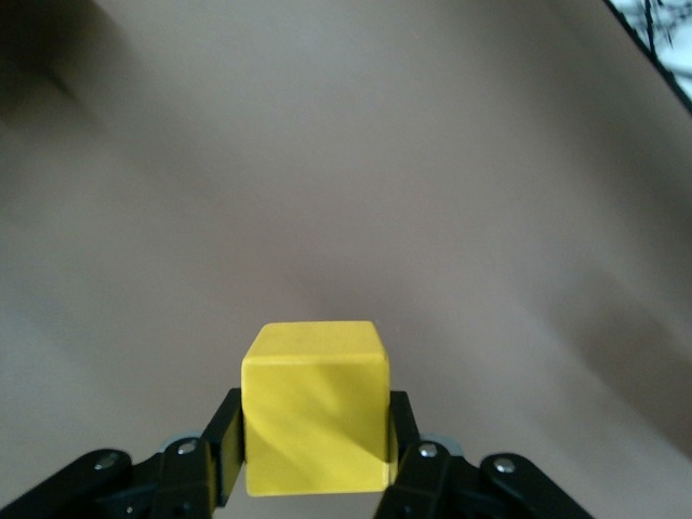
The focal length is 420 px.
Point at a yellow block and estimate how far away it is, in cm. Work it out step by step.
Position in the image: (316, 377)
Opposite edges: (243, 410), (388, 405)
Size in the image = √((388 − 243)² + (410 − 405)²) = 145 px
Physical size ≈ 4.8 cm
Depth = focal length × physical size / size in the image = 420 × 4.8 / 145 = 13.9 cm
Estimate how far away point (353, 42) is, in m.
0.460
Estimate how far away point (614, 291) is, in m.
0.508
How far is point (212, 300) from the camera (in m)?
0.526
